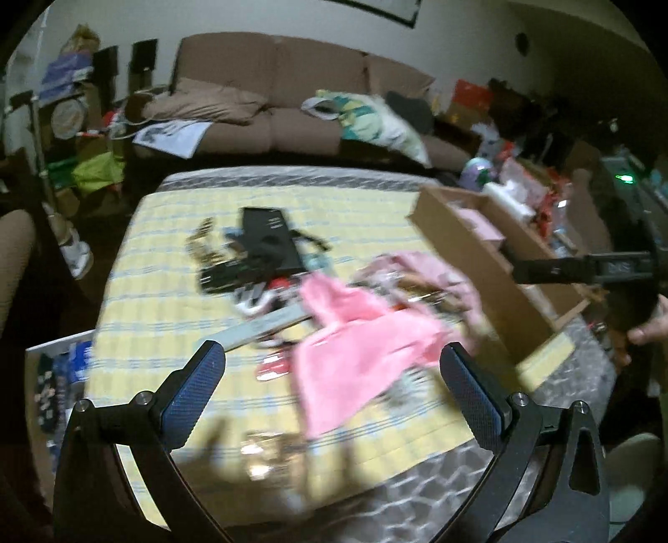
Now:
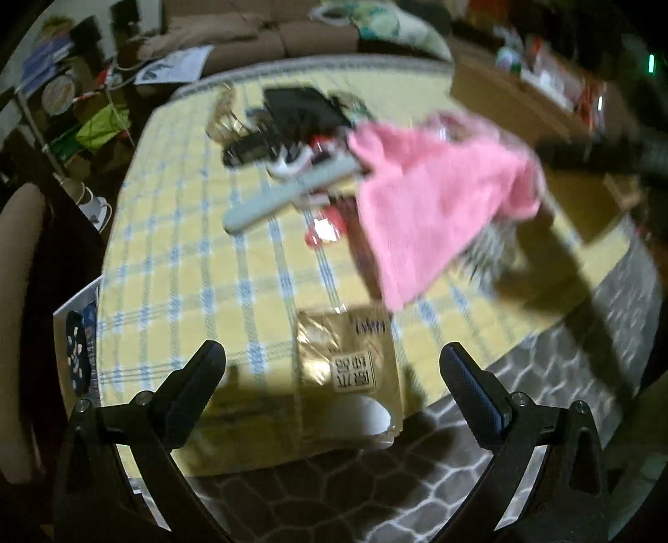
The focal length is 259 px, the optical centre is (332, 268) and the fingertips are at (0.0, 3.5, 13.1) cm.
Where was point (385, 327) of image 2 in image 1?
[304, 451]
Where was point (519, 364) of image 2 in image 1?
[423, 475]
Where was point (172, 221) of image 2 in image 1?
[152, 332]
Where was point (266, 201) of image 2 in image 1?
[228, 338]
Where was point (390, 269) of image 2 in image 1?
[314, 410]
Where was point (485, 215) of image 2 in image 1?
[393, 376]
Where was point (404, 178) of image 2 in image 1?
[334, 342]
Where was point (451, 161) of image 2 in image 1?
[372, 333]
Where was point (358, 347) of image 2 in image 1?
[284, 461]
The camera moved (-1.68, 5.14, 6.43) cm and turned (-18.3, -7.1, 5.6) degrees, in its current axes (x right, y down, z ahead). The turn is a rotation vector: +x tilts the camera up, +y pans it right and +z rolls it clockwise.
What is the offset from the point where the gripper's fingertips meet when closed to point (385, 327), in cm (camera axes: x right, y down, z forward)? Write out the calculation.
In image 1: (304, 451)
Lens distortion: too large to triangulate
Depth by eye ≈ 13.9 cm
Right of the camera ≈ 3.0 cm
Down from the camera ≈ 3.3 cm
Offset = (right, down, depth) − fingertips = (3.0, 3.3, 13.9) − (0.0, 3.5, 13.1) = (3.0, -0.2, 0.8) cm
Would the fingertips close on that exact spot? maybe
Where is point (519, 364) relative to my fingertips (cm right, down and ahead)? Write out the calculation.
In image 1: (423, 475)
Lens distortion: too large to triangulate
Depth by eye ≈ 14.6 cm
Right of the camera ≈ 14.0 cm
Down from the camera ≈ 7.2 cm
Offset = (right, down, depth) − fingertips = (14.0, 7.2, 14.6) − (0.0, 3.5, 13.1) = (14.0, 3.7, 1.5) cm
Would the fingertips close on that exact spot? no
